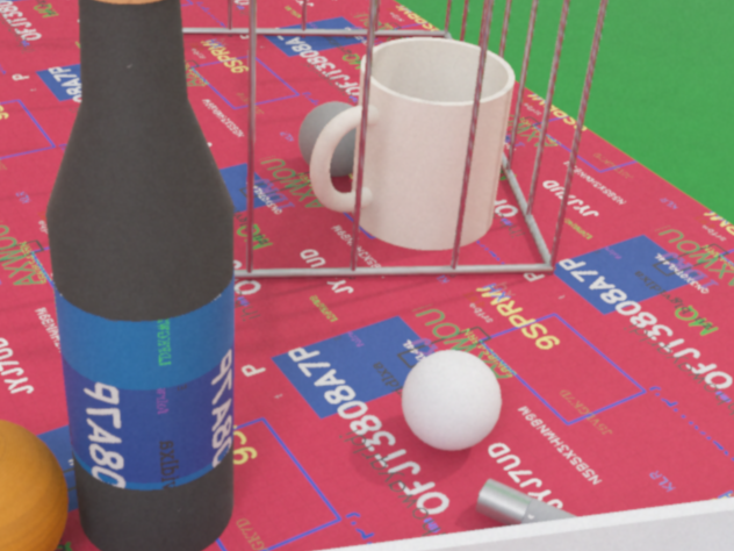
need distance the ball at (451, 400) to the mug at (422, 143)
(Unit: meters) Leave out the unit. 0.162
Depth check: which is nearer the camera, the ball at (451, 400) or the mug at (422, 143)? ball
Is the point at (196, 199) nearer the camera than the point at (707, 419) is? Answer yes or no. yes
